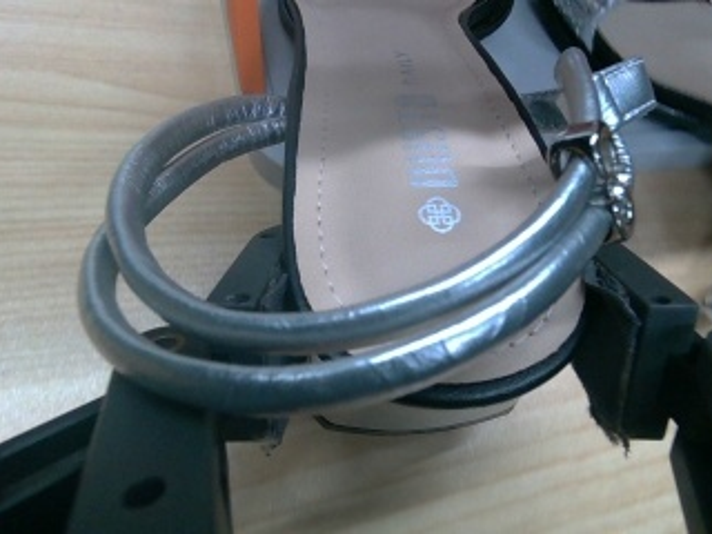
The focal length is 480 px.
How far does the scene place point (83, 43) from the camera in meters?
0.164

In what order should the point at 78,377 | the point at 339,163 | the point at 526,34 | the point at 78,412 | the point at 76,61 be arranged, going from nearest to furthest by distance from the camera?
the point at 78,412, the point at 339,163, the point at 78,377, the point at 76,61, the point at 526,34

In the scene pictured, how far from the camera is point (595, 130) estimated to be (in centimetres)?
7.7

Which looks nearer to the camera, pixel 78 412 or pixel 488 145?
pixel 78 412

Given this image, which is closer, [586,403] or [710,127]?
[586,403]

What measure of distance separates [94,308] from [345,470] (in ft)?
0.238

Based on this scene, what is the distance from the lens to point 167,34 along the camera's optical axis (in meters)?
0.173

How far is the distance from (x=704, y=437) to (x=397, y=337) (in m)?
0.048

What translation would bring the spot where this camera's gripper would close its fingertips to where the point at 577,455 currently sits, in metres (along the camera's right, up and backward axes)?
(0.043, -0.052, -0.022)

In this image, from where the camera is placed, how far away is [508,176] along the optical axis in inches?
3.47

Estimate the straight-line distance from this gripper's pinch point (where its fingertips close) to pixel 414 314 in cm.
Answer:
4.7

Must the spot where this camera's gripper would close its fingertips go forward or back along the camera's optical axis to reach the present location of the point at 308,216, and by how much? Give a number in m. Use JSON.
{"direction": "back", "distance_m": 0.024}

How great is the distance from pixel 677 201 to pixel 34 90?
22.9 cm

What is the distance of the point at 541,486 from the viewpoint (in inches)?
4.99

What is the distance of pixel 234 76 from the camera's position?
0.557 ft

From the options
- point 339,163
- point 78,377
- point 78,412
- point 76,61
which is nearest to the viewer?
point 78,412

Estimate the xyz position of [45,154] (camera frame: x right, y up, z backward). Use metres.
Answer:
(-0.088, 0.032, -0.145)

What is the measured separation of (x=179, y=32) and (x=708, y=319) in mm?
204

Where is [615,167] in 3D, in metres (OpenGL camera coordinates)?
(0.042, 0.016, -0.075)

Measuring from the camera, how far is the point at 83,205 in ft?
0.459

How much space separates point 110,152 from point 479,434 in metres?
0.134

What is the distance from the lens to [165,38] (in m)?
0.172

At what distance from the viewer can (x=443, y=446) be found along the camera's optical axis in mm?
127

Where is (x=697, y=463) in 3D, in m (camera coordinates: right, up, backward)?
(0.050, -0.029, -0.065)

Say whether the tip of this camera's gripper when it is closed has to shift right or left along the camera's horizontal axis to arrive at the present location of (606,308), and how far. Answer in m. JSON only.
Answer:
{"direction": "right", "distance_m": 0.023}

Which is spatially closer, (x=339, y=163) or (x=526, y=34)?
(x=339, y=163)

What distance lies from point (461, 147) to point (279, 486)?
8.9 centimetres
